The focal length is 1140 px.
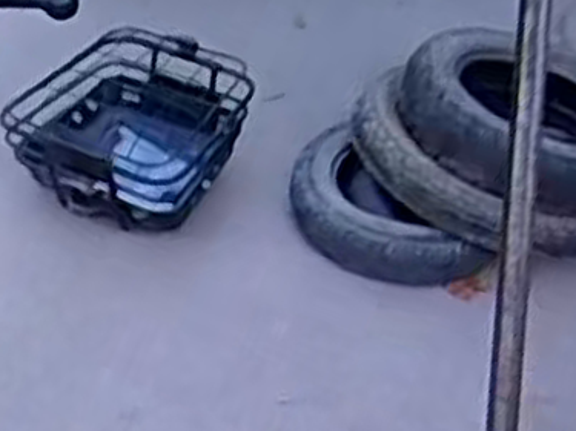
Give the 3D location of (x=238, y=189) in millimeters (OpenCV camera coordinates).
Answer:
(-76, -40, 1731)

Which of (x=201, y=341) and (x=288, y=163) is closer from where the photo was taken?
(x=201, y=341)

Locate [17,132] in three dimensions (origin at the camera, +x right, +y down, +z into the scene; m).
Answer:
(-0.372, -0.113, 1.533)

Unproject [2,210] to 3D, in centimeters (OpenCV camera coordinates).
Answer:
(-41.2, -0.5, 161.3)

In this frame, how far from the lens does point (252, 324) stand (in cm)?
153.3

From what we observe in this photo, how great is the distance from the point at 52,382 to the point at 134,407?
0.106 meters

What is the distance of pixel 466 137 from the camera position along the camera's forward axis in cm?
155.2

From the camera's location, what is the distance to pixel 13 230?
5.207 ft

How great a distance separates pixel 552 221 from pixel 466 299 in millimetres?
153

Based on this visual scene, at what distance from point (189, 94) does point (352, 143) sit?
0.261m

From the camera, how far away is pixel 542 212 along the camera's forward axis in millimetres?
1566

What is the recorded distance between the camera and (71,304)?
1509 millimetres

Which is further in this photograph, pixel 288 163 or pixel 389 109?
pixel 288 163

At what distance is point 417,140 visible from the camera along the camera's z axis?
5.198ft

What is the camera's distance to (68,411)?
136.7cm

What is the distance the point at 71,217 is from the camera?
5.251ft

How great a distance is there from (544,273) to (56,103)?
0.699 metres

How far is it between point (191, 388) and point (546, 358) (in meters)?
0.455

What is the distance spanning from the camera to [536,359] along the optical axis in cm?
151.4

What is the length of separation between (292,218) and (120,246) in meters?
0.254
